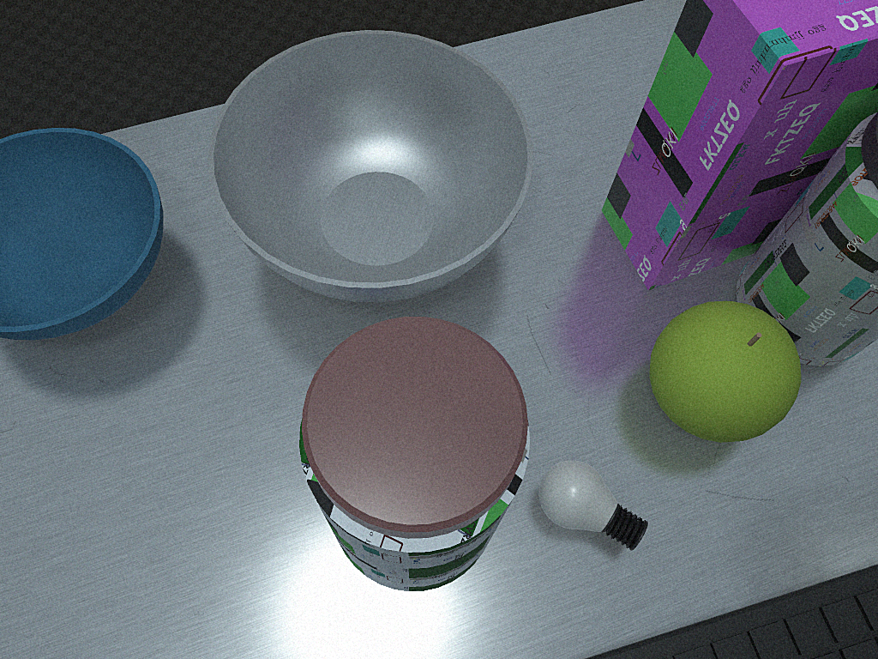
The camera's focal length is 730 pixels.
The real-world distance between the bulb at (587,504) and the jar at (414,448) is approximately 14.1 cm.
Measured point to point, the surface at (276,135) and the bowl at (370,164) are 6.1 cm apart.
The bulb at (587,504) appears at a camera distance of 34.5 cm.
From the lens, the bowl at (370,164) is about 46.0 cm away.
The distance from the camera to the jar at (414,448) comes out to 23.7 cm.
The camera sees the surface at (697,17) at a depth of 31.2 cm.
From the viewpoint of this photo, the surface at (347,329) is 41.5 cm away.
